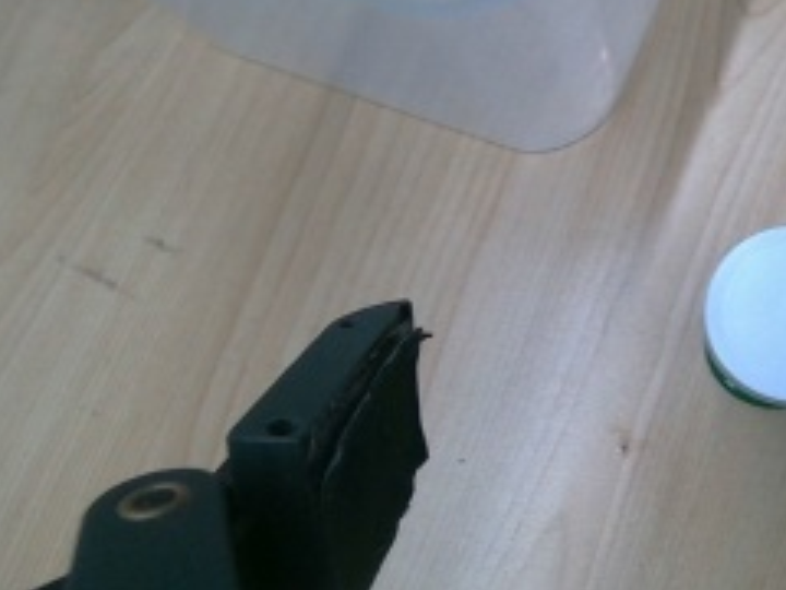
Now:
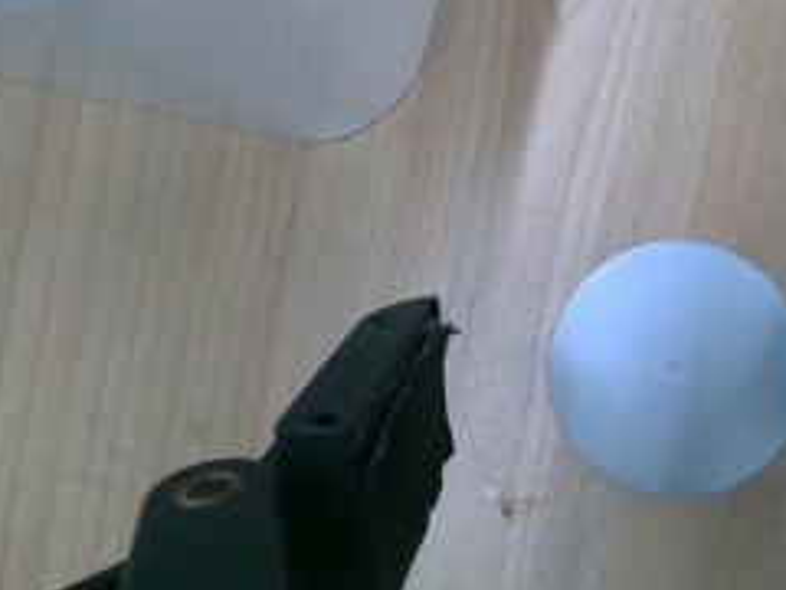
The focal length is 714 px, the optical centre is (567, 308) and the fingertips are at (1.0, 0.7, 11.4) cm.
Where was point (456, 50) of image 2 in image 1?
[640, 102]
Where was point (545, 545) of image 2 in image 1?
[649, 479]
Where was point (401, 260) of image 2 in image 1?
[572, 248]
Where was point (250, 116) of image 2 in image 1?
[479, 123]
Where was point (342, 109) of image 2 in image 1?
[547, 132]
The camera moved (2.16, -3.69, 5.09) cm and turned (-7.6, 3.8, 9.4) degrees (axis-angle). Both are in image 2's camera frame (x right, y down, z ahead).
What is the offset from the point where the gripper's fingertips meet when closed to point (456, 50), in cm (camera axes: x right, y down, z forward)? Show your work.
Same point in image 1: (640, 102)
Lens distortion: small
With the camera's turn undone = (640, 102) rotated by (7.6, -3.8, -9.4) degrees = (551, -10)
Parallax in x = 551 − 456 = 95 px
Pixels from centre = 551 − 567 = -16 px
Depth = (focal length × move right − pixels from centre × move ahead) / parallax = (714 × 2.16 − (-16) × 5.09) / 95 = (1542.24 − (-81.44)) / 95 = 1623.68 / 95 = 17.1 cm
Right of the camera = (x − centre x) × depth / focal length = (456 − 567) × 17.1 / 714 = -2.7 cm
Down from the camera = (y − centre y) × depth / focal length = (50 − 308) × 17.1 / 714 = -6.2 cm
Offset = (right, down, depth) − fingertips = (-2.7, -6.2, 17.1) − (1.0, 0.7, 11.4) = (-3.7, -6.9, 5.7) cm
Would closing now pinch that exact spot? no
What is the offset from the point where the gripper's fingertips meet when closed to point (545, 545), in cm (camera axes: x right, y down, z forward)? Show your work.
Same point in image 1: (649, 479)
Lens distortion: small
With the camera's turn undone = (649, 479) rotated by (7.6, -3.8, -9.4) degrees = (619, 370)
Parallax in y = 370 − 545 = -175 px
Pixels from centre = 370 − 308 = 62 px
Depth = (focal length × move down − pixels from centre × move ahead) / parallax = (714 × (-3.69) − 62 × 5.09) / (-175) = (-2634.66 − 315.58) / (-175) = -2950.24 / (-175) = 16.9 cm
Right of the camera = (x − centre x) × depth / focal length = (545 − 567) × 16.9 / 714 = -0.5 cm
Down from the camera = (y − centre y) × depth / focal length = (545 − 308) × 16.9 / 714 = 5.6 cm
Offset = (right, down, depth) − fingertips = (-0.5, 5.6, 16.9) − (1.0, 0.7, 11.4) = (-1.5, 4.9, 5.5) cm
Would closing now pinch that exact spot? no
